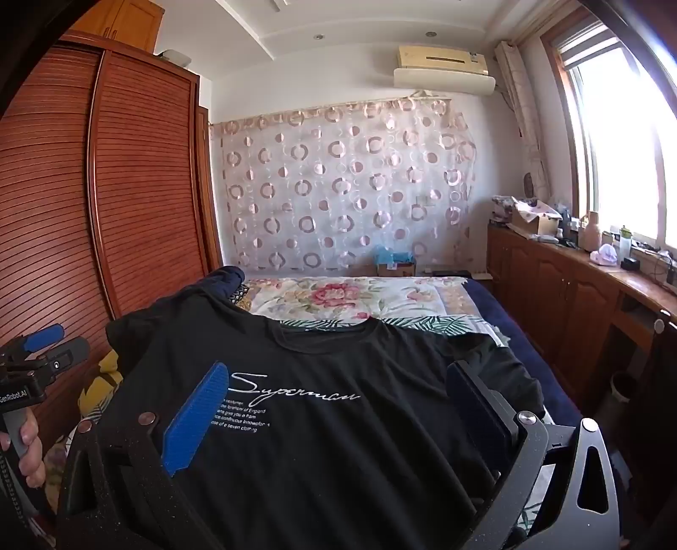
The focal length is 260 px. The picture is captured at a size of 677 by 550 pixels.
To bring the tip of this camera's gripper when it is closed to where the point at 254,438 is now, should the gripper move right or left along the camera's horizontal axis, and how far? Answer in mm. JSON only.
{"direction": "left", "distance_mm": 85}

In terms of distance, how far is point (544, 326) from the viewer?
126.1 cm

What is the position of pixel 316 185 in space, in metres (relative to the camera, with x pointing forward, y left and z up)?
(2.136, 0.155, 0.907)

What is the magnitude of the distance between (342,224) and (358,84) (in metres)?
1.295

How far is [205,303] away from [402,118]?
2171 mm

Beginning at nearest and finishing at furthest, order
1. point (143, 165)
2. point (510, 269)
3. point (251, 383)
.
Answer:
1. point (251, 383)
2. point (143, 165)
3. point (510, 269)

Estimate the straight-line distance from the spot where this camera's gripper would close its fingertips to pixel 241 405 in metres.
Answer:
0.218

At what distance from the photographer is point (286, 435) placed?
243 mm

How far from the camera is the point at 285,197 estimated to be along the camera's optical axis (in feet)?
7.209

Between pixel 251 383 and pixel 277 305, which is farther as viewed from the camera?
pixel 277 305

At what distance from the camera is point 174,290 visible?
1164 millimetres

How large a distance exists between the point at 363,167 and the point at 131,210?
5.761 ft

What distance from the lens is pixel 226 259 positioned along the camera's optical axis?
8.109ft

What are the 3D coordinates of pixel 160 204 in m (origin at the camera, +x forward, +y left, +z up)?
(1.031, 0.828, 0.417)

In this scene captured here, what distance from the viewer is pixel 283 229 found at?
229.6cm

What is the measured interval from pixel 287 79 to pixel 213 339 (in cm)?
248.2

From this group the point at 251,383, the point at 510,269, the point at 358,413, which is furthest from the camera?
the point at 510,269

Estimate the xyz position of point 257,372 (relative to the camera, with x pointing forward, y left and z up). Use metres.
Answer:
(0.353, 0.108, -0.111)

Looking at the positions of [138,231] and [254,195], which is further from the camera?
[254,195]

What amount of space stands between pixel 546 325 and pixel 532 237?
56.8cm

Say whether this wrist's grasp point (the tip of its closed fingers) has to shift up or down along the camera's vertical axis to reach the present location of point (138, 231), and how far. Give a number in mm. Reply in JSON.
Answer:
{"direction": "up", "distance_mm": 300}

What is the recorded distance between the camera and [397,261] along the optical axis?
208.9 cm

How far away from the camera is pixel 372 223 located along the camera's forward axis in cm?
218.8

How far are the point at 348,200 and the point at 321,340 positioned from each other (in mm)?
1924

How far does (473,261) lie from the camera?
211.5 cm

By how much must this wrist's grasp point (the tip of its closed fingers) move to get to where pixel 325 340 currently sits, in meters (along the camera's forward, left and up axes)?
(0.295, 0.016, -0.041)
